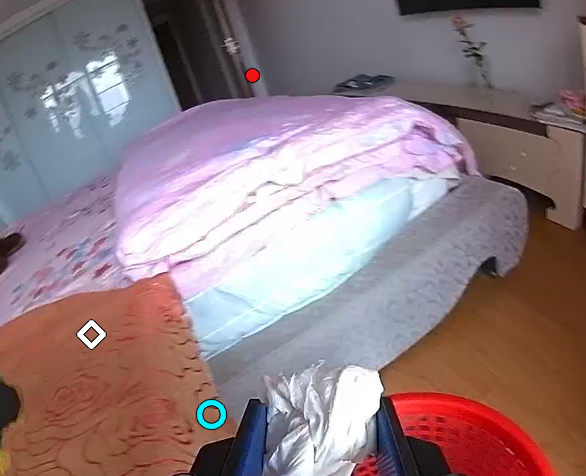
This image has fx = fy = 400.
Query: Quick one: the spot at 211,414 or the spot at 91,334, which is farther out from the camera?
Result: The spot at 91,334.
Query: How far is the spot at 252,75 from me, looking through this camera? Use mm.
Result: 4167 millimetres.
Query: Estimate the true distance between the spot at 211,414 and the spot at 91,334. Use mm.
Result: 170 millimetres.
